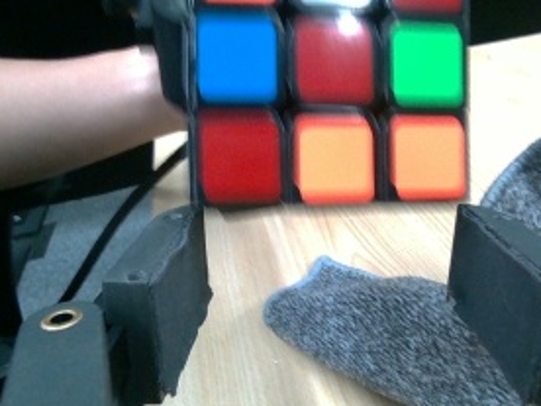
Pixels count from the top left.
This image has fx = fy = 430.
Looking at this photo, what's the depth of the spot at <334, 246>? 27.3 centimetres
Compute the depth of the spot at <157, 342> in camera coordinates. 7.0 centimetres
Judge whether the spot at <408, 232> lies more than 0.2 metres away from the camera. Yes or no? Yes
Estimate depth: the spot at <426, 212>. 28.7 centimetres
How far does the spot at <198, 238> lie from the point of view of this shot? 9.3 centimetres
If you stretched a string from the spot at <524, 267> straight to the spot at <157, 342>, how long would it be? 6.4 centimetres
